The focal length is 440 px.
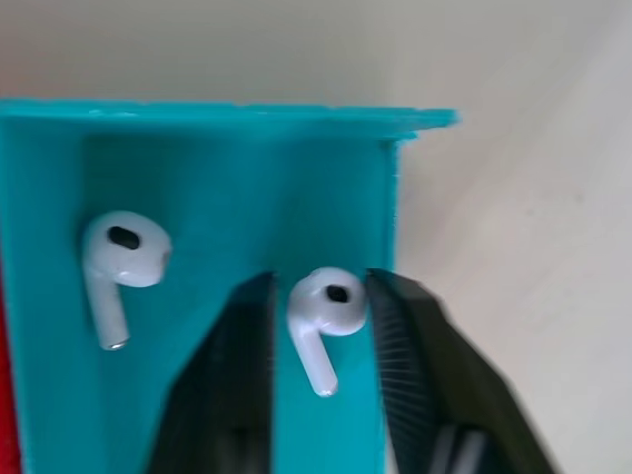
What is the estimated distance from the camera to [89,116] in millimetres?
69

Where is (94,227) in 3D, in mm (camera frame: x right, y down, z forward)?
(-47, -2, 91)

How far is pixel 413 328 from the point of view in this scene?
0.073 metres

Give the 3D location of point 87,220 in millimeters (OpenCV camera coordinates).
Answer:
(-51, -4, 95)

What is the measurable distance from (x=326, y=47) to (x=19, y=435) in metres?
0.106

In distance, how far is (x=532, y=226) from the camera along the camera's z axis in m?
0.123

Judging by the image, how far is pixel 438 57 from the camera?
0.111m

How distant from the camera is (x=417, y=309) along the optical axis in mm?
77

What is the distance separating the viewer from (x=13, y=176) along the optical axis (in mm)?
73

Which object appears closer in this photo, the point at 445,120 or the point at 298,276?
the point at 445,120

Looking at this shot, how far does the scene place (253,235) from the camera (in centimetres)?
10.5

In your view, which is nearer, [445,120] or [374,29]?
[445,120]

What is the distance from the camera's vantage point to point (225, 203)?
0.102 meters

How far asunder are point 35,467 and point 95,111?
0.068 m

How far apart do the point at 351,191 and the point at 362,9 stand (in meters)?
0.044

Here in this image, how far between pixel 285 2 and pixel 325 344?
0.084m

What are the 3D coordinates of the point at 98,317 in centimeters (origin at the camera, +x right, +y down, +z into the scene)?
(-4.8, 1.8, 9.4)

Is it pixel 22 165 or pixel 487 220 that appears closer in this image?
pixel 22 165

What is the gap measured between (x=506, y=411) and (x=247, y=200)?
67 mm

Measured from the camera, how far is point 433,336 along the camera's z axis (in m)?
0.072

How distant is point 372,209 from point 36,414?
83 millimetres
